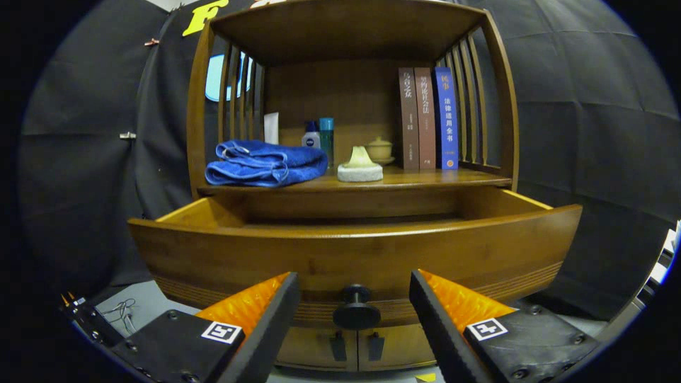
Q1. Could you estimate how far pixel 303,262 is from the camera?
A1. 17.7 centimetres

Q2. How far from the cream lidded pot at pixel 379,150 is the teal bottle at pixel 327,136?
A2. 13.7 centimetres

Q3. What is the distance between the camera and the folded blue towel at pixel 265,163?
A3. 35.6 centimetres

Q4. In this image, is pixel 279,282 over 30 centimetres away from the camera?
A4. No

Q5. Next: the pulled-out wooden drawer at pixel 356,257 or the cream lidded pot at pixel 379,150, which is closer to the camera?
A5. The pulled-out wooden drawer

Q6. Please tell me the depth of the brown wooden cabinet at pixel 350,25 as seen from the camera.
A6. 37.6 centimetres

